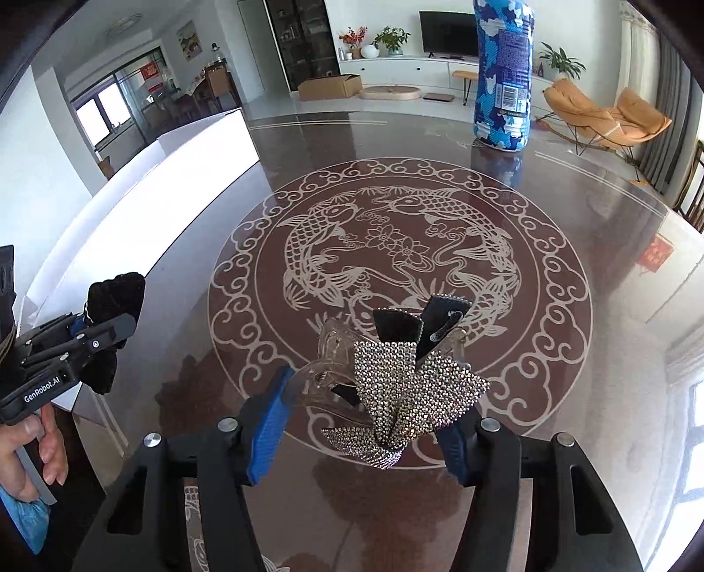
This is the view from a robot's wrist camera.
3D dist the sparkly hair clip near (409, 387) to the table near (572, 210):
12.1 in
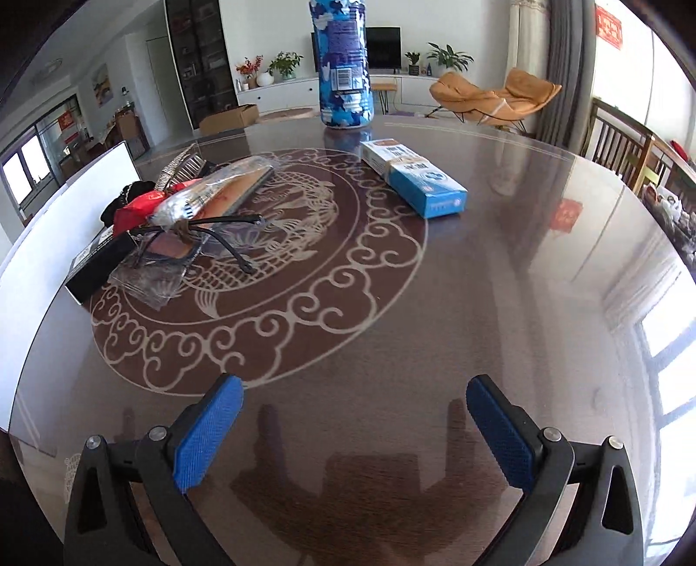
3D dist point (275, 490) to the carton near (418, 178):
9.1 in
